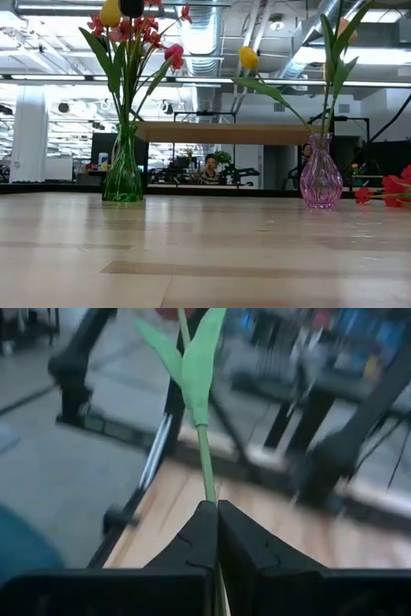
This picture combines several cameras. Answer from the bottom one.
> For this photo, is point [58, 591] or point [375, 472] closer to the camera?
point [58, 591]
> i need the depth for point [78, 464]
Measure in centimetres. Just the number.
174.6
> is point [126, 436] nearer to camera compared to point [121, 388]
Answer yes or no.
Yes.
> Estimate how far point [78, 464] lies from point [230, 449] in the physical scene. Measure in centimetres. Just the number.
136.0
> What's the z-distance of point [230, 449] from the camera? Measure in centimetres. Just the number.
71.8
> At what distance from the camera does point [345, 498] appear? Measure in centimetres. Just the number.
67.5
